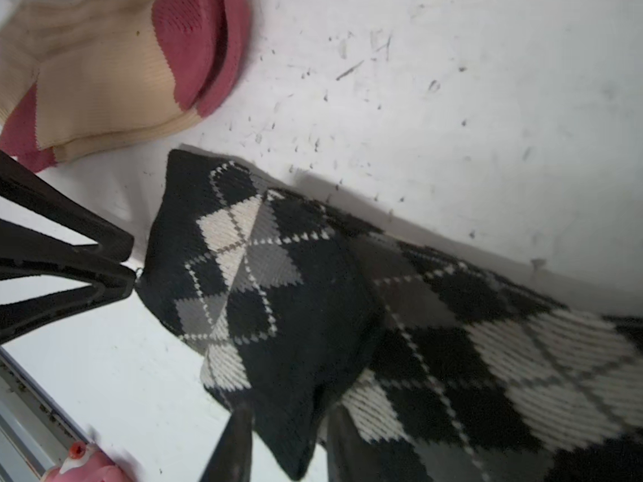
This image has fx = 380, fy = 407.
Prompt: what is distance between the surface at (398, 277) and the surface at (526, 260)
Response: 3.7 centimeters

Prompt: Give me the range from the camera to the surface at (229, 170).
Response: 15.7 centimeters

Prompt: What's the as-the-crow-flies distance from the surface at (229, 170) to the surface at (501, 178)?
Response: 10.1 centimeters

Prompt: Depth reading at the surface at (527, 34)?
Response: 11.3 centimeters

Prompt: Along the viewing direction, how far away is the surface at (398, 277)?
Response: 12.5 centimeters

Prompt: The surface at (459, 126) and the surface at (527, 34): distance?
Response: 3.0 centimeters

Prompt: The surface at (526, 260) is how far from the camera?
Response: 11.8 centimeters

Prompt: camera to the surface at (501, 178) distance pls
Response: 11.9 centimeters

